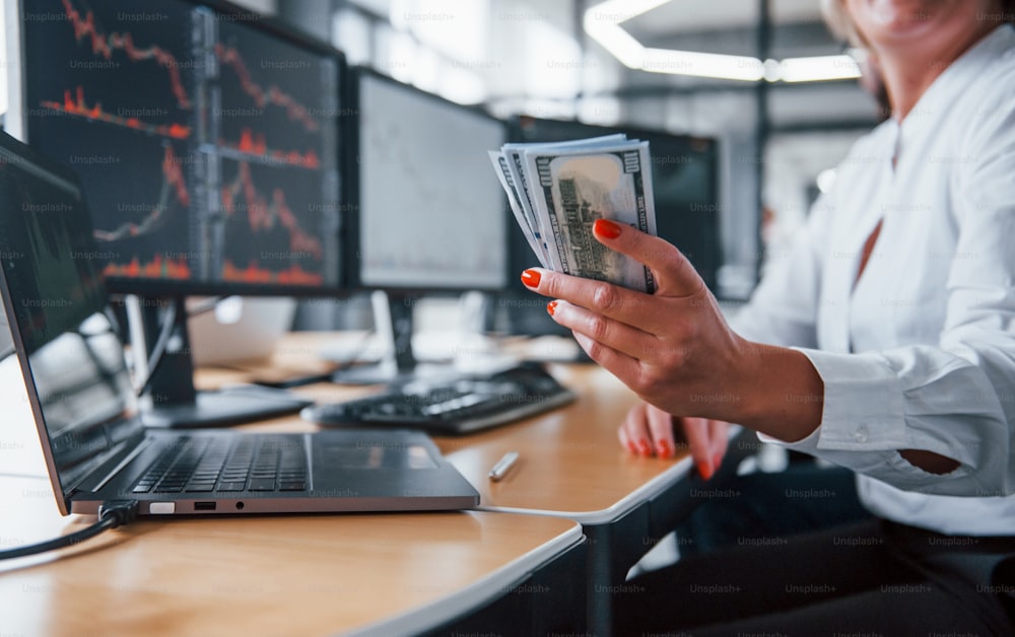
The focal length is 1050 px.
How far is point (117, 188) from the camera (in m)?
1.098
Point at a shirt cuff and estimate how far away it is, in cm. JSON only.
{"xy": [856, 405], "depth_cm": 91.0}
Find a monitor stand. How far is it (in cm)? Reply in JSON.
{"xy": [183, 394], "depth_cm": 121.1}
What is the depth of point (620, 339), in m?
0.837
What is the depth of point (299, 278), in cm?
134.2
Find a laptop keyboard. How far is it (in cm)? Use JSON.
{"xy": [228, 466], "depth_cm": 88.7}
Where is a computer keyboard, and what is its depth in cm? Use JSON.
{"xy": [453, 402], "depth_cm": 117.6}
